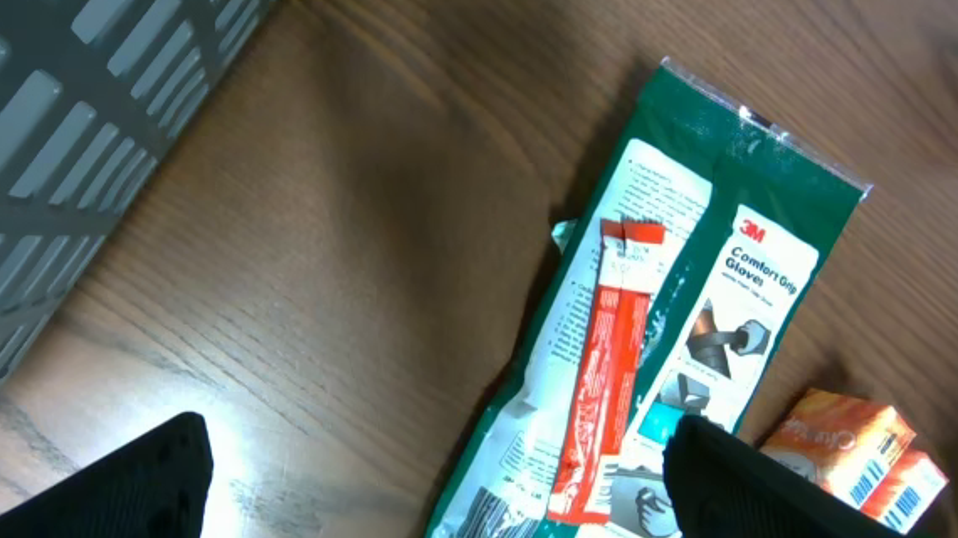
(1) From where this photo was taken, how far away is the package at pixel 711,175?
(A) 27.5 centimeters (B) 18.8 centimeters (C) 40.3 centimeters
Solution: A
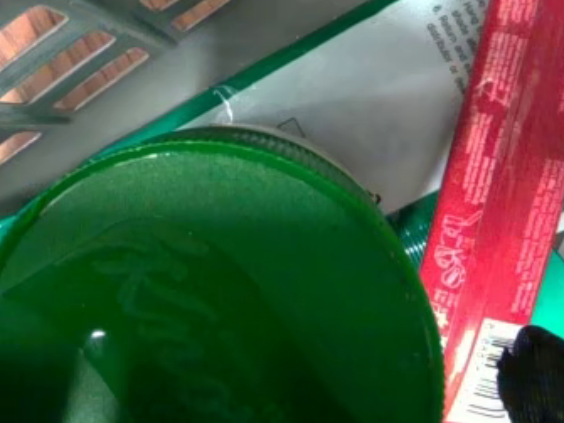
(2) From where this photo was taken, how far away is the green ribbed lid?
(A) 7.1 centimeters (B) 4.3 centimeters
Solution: A
